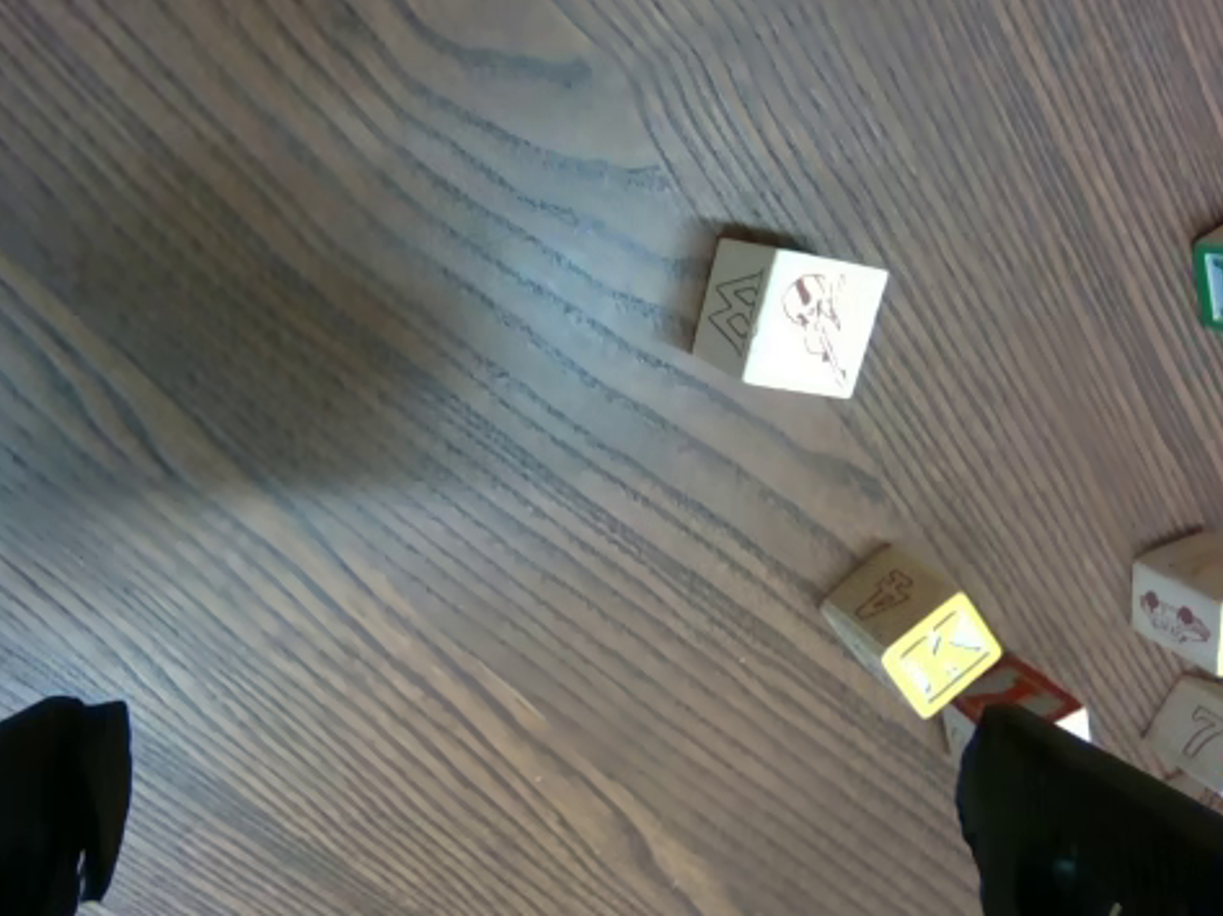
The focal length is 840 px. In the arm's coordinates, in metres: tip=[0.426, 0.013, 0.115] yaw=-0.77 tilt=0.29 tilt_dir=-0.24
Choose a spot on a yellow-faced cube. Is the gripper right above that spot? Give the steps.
Yellow-faced cube: pixel (903, 617)
Going straight down, the gripper lands at: (386, 441)
Offset right in the picture ≈ 0.136 m
Offset up in the picture ≈ -0.051 m
Picture right, in the arm's axes = (cos(yaw), sin(yaw)) = (cos(-0.77), sin(-0.77)) = (0.718, -0.696)
Picture up, in the arm's axes = (-sin(yaw), cos(yaw)) = (0.696, 0.718)
Move = offset right × picture right + offset up × picture up = 0.136 × (0.718, -0.696) + (-0.051) × (0.696, 0.718) = (0.062, -0.131) m
Target = tip + move = (0.426, 0.013) + (0.062, -0.131) = (0.488, -0.118) m
Length of the move = √(0.062² + (-0.131)²) = 0.145 m
Lined up (within 0.02 m)? 0.145 ≥ 0.02, so no
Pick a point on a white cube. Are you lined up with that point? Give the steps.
White cube: pixel (787, 319)
Going straight down, the gripper lands at: (386, 441)
Offset right in the picture ≈ 0.086 m
Offset up in the picture ≈ 0.032 m
Picture right, in the arm's axes = (cos(yaw), sin(yaw)) = (cos(-0.77), sin(-0.77)) = (0.718, -0.696)
Picture up, in the arm's axes = (-sin(yaw), cos(yaw)) = (0.696, 0.718)
Move = offset right × picture right + offset up × picture up = 0.086 × (0.718, -0.696) + 0.032 × (0.696, 0.718) = (0.084, -0.037) m
Target = tip + move = (0.426, 0.013) + (0.084, -0.037) = (0.510, -0.024) m
Length of the move = √(0.084² + (-0.037)²) = 0.092 m
Lined up (within 0.02 m)? 0.092 ≥ 0.02, so no
